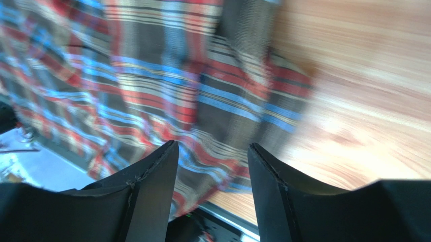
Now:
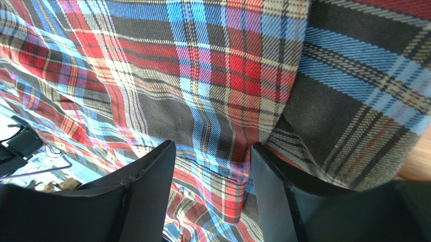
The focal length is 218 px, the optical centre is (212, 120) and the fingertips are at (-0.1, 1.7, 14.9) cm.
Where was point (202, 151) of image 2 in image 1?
[169, 66]
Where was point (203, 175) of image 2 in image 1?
[168, 91]
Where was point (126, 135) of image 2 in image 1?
[118, 64]
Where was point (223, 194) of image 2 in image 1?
[182, 101]
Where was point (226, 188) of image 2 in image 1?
[185, 96]
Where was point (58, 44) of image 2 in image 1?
out of view
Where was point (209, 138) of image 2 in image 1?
[175, 52]
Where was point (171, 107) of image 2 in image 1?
[153, 30]
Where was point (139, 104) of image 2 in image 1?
[134, 32]
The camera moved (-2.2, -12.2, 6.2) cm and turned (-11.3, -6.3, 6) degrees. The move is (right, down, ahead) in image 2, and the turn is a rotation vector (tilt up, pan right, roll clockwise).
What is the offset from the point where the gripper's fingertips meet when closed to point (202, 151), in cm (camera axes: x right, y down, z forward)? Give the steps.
Match in image 1: (169, 66)
Lens distortion: small
Without the rotation = (169, 66) rotated by (11.3, 6.3, -6) degrees = (183, 23)
Shift in y = 23 - 151 = -128 px
Pixels from centre = 23 - 120 = -97 px
Depth = (focal length · move down - pixels from centre · move ahead) / shift = (218 · (-12.2) - (-97) · 6.2) / (-128) = (-2659.6 - (-601.4)) / (-128) = -2058.2 / (-128) = 16.1 cm
Right of the camera = (x - centre x) · depth / focal length = (202 - 212) · 16.1 / 218 = -0.7 cm
Down from the camera = (y - centre y) · depth / focal length = (151 - 120) · 16.1 / 218 = 2.3 cm
Offset = (right, down, depth) - fingertips = (-0.7, 2.3, 16.1) - (-0.1, 1.7, 14.9) = (-0.6, 0.6, 1.2) cm
Between the fingers? maybe
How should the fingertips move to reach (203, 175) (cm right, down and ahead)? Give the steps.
Match in image 1: (168, 91)
Lens distortion: small
Without the rotation = (168, 91) rotated by (11.3, 6.3, -6) degrees = (186, 50)
Shift in y = 50 - 175 = -125 px
Pixels from centre = 50 - 120 = -70 px
Depth = (focal length · move down - pixels from centre · move ahead) / shift = (218 · (-12.2) - (-70) · 6.2) / (-125) = (-2659.6 - (-434)) / (-125) = -2225.6 / (-125) = 17.8 cm
Right of the camera = (x - centre x) · depth / focal length = (203 - 212) · 17.8 / 218 = -0.7 cm
Down from the camera = (y - centre y) · depth / focal length = (175 - 120) · 17.8 / 218 = 4.5 cm
Offset = (right, down, depth) - fingertips = (-0.7, 4.5, 17.8) - (-0.1, 1.7, 14.9) = (-0.6, 2.8, 2.9) cm
Between the fingers? no
